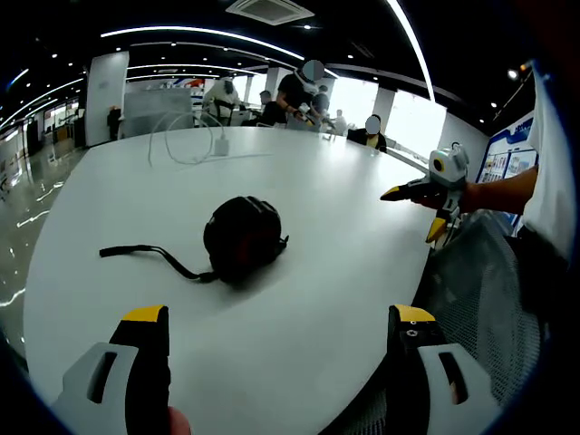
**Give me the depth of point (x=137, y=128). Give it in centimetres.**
I'd estimate 75.6 cm.

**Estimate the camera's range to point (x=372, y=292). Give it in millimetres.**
Close to 230 mm.

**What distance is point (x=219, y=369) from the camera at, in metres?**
The depth is 0.123 m.

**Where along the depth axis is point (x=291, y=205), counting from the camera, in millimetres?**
Depth: 383 mm.

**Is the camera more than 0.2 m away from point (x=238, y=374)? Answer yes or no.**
no

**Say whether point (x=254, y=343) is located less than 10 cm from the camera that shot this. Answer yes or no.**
no

